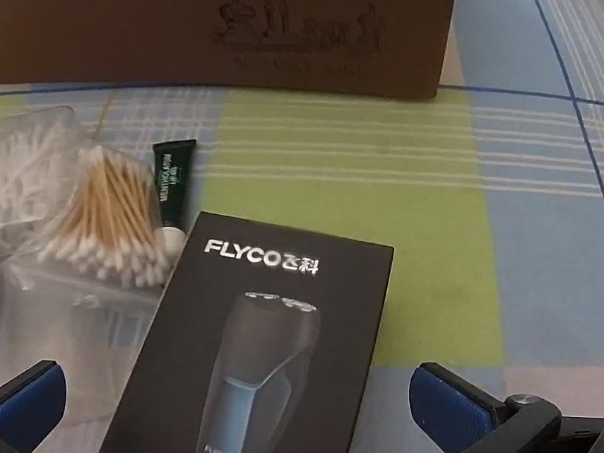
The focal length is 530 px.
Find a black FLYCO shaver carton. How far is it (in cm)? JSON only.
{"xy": [254, 366], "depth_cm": 17.2}
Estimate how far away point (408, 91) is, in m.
0.285
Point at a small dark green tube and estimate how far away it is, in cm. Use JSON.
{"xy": [174, 179], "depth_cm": 26.9}
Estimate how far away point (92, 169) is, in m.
0.250
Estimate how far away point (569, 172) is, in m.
0.252
